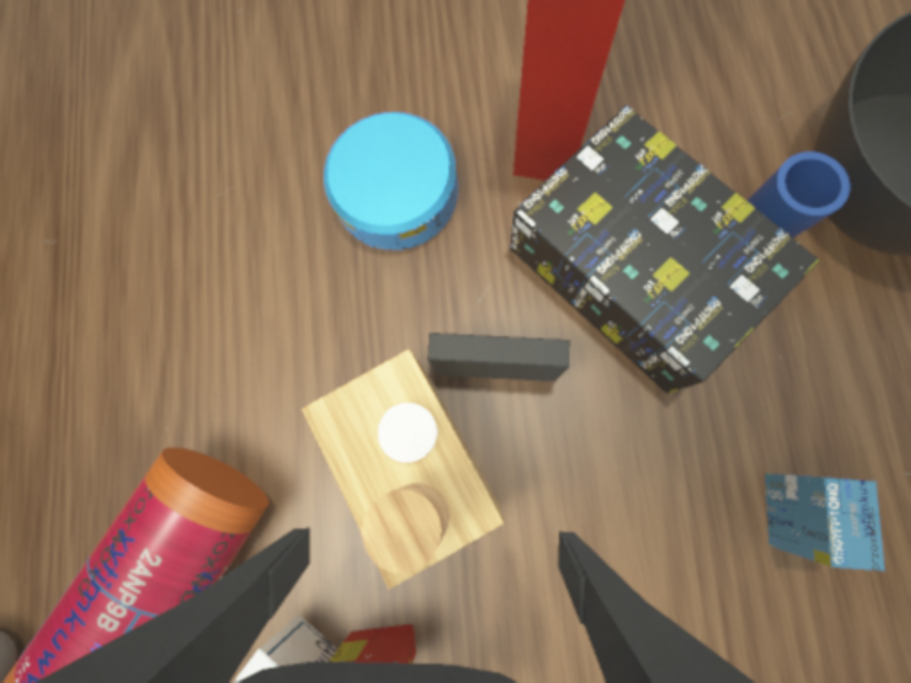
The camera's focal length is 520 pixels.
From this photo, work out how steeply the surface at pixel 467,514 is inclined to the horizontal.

Roughly 0 deg

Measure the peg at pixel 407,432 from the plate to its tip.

Roughly 0.9 cm

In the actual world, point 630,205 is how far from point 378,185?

Roughly 15.2 cm

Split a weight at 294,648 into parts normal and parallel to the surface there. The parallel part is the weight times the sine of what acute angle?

Roughly 90 deg

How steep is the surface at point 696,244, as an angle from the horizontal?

Roughly 0 deg

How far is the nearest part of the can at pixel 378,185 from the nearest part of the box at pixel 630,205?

Roughly 4.5 cm

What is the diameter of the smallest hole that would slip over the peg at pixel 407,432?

Roughly 2.7 cm

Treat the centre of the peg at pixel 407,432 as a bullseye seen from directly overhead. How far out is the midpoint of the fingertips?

Roughly 4.3 cm

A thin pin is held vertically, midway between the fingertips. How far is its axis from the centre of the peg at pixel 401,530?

Roughly 1.7 cm

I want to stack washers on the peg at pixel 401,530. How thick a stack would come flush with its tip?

Roughly 4.7 cm

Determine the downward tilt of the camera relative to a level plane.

Roughly 78 deg

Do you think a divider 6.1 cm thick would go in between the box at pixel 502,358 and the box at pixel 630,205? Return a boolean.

False

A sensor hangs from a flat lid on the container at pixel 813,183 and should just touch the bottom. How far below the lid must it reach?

Roughly 5.9 cm

